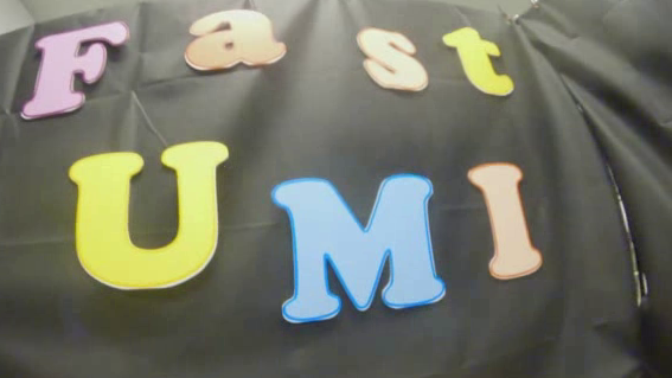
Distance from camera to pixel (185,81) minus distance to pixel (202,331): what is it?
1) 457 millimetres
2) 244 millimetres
2

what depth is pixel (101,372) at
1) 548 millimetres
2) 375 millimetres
1

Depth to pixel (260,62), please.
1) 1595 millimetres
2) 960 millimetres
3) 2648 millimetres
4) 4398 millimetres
2

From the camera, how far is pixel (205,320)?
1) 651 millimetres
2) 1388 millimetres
1

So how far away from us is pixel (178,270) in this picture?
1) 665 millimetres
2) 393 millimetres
1

